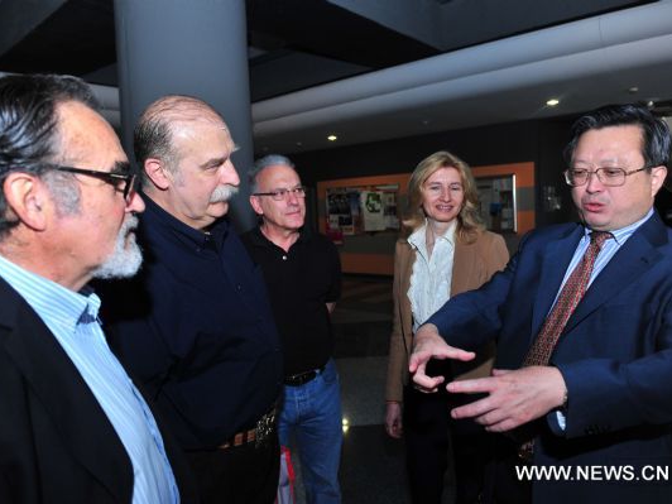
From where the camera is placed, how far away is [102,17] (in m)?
4.08

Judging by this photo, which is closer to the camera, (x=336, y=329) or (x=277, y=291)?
(x=277, y=291)

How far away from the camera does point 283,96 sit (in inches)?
276

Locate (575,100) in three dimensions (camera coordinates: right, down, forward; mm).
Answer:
(3141, -1989, 6071)

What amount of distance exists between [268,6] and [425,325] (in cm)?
358

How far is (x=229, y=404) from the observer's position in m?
1.40

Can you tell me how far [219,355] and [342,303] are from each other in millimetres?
6652

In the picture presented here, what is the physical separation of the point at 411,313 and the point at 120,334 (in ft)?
4.64

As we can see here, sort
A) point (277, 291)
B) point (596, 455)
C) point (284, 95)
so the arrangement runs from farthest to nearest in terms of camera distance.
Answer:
point (284, 95), point (277, 291), point (596, 455)

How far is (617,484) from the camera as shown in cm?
118

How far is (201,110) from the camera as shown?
1490 millimetres

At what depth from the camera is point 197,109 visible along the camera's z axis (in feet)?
4.87

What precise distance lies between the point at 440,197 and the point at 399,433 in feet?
3.90

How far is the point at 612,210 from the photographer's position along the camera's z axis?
130 cm

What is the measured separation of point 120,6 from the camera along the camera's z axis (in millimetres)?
2501

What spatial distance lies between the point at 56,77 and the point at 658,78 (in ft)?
19.3

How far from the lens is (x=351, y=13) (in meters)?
4.13

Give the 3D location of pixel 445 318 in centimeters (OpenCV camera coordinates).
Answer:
(35, 21, 146)

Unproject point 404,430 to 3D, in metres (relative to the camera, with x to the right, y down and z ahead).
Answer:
(0.33, 0.87, 2.24)

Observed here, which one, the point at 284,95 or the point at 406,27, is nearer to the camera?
the point at 406,27

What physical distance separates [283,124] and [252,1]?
11.9 ft

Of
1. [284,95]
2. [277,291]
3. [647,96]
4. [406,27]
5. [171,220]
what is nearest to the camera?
[171,220]

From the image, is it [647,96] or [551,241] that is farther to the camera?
[647,96]
